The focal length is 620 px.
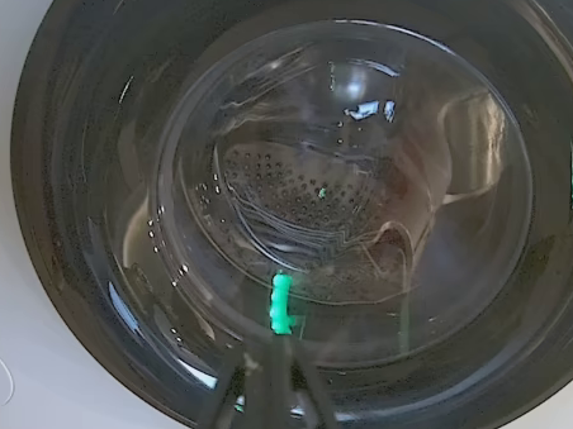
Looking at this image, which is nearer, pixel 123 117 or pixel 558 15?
pixel 558 15

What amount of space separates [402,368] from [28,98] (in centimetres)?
36.4

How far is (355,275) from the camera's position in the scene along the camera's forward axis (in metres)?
0.521

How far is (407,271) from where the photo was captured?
20.10 inches

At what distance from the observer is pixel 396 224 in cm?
49.4

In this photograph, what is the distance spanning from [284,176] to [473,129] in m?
0.143

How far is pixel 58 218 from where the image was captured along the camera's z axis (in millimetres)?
471

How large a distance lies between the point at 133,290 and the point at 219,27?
221 mm

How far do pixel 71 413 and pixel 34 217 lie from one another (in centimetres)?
25.9

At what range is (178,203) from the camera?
1.623 ft

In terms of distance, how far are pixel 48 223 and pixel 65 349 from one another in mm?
164

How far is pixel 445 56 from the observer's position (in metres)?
0.413

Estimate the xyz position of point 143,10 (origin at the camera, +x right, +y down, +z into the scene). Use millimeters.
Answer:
(-90, -128, 403)

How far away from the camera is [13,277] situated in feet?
1.787

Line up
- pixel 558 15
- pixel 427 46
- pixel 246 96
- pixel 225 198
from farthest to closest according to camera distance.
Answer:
pixel 225 198, pixel 246 96, pixel 427 46, pixel 558 15

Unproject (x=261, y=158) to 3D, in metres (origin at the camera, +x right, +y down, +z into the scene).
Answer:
(-0.019, -0.042, 0.484)

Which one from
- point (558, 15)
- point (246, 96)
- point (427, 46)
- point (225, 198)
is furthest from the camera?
point (225, 198)

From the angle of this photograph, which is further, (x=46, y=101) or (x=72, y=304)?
(x=72, y=304)

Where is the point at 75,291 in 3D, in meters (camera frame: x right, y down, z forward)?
(-0.172, 0.063, 0.499)

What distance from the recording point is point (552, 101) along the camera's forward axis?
16.02 inches

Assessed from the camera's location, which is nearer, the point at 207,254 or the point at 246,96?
the point at 246,96

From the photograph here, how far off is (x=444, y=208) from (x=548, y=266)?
0.293 ft

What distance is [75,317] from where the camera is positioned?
20.00 inches
